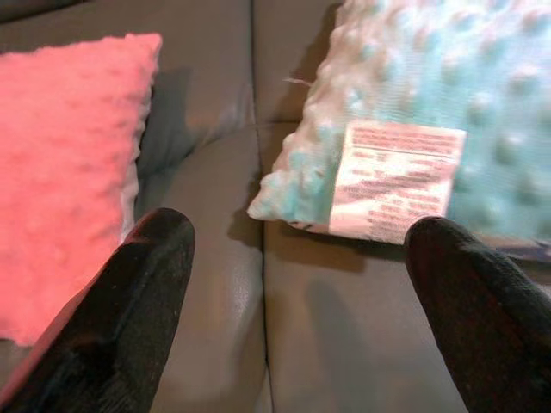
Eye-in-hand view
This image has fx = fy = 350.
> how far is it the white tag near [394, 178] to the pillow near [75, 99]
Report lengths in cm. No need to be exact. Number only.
20
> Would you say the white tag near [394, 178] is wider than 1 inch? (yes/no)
yes
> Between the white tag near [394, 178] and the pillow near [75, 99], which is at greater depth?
pillow
